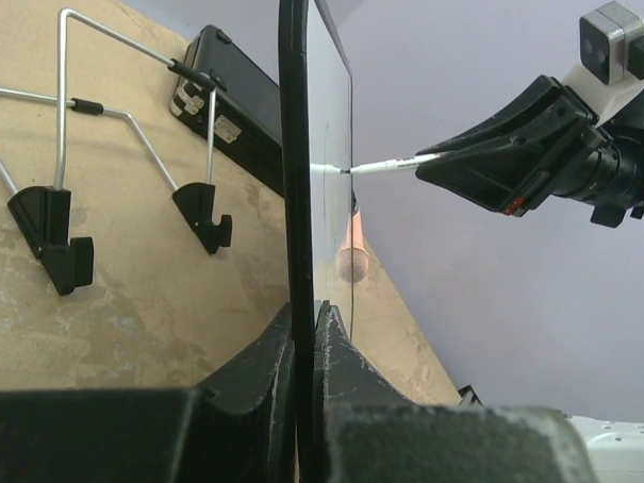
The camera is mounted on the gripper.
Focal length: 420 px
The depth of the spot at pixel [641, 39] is 267 mm.
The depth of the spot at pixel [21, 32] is 379 mm.
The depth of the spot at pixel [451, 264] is 727 mm.
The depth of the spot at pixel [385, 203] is 784 mm.
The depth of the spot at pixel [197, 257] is 382 mm.
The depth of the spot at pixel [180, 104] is 489 mm.
